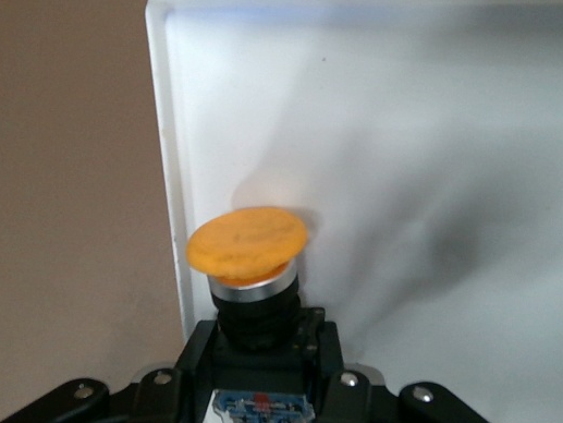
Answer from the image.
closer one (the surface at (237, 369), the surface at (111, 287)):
the surface at (237, 369)
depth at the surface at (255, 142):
15.1 cm
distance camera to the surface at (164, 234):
41.5 cm
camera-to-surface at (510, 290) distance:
15.2 cm
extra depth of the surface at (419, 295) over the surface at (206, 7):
3.1 cm
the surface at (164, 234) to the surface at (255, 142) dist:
28.8 cm
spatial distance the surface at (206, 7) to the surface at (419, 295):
12.7 cm
